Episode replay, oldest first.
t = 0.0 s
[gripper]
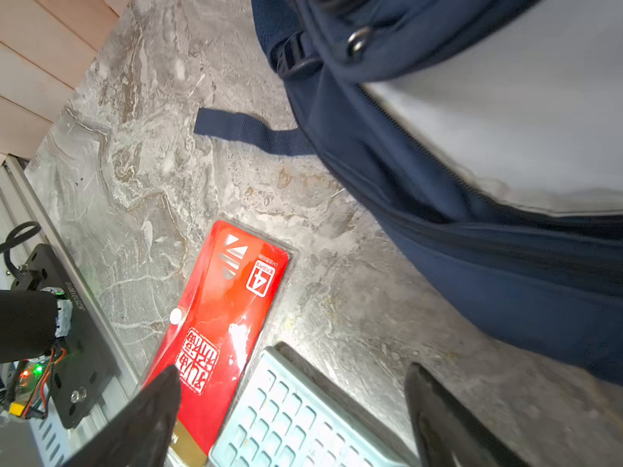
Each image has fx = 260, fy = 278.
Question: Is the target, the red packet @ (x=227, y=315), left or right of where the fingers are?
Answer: left

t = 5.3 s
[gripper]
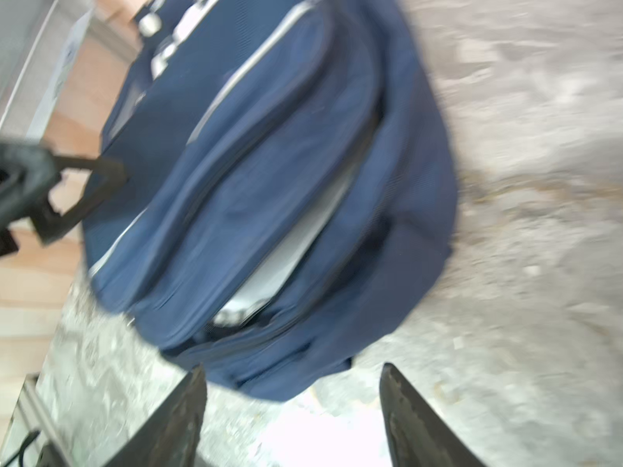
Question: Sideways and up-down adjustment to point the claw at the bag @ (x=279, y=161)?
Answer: 5 millimetres to the left; 54 millimetres up

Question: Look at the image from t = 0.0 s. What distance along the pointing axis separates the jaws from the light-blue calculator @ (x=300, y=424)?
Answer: 31 millimetres

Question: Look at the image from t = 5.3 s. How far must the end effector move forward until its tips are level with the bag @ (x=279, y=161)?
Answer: 79 millimetres

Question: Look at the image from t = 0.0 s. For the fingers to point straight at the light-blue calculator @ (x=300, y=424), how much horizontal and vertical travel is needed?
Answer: 6 millimetres to the right; 85 millimetres down

